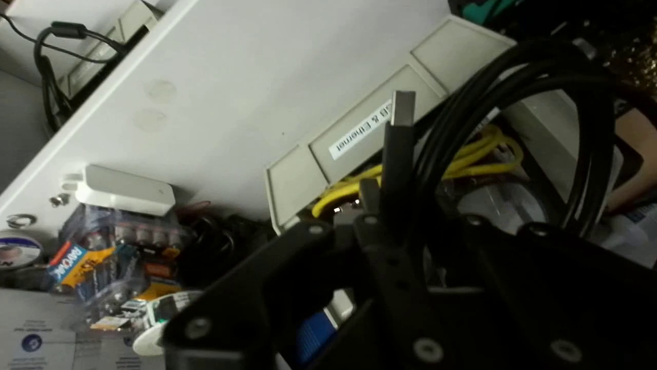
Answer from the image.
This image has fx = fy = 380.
white printed label pixel: (353, 135)
depth at the point at (136, 147): 30.6 cm
the point at (503, 290) z distance from camera: 8.7 cm
